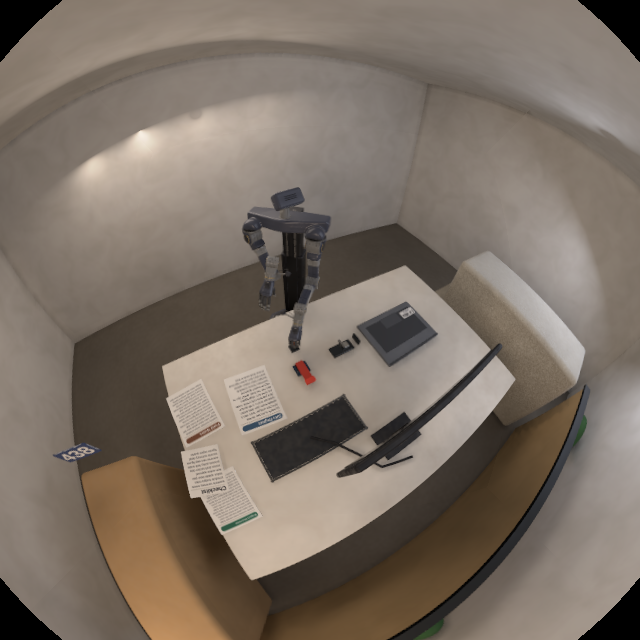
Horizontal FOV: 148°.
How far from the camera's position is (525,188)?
1.96 m

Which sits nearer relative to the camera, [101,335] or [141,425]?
[141,425]

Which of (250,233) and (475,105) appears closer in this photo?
(250,233)

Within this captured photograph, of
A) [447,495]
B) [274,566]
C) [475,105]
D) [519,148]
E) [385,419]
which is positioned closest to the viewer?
[274,566]

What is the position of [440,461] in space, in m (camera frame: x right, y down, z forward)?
(0.705, 0.828, 1.165)

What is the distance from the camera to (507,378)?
4.947 feet

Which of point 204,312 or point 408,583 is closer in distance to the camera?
point 408,583

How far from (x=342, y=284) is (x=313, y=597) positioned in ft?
10.93

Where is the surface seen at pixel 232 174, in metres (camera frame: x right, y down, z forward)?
(-0.935, -1.555, 2.217)

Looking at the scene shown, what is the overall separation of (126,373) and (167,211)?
71.62 inches

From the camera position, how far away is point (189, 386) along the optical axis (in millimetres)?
1379

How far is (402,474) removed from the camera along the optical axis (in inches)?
44.46

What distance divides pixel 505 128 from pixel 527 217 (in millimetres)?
1165

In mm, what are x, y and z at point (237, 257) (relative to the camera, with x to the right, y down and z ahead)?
(-1084, -821, 3060)

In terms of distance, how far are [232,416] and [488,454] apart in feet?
7.72

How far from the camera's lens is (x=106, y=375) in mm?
2057

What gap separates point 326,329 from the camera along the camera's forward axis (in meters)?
1.72

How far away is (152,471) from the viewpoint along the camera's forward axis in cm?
97.6

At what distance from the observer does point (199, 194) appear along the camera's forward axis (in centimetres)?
217.6

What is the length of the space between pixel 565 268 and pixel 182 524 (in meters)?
4.24

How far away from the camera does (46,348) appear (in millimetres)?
1576

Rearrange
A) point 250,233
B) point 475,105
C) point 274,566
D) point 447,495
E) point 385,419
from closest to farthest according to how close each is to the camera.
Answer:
point 274,566, point 385,419, point 250,233, point 447,495, point 475,105

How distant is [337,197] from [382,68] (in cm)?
199.3
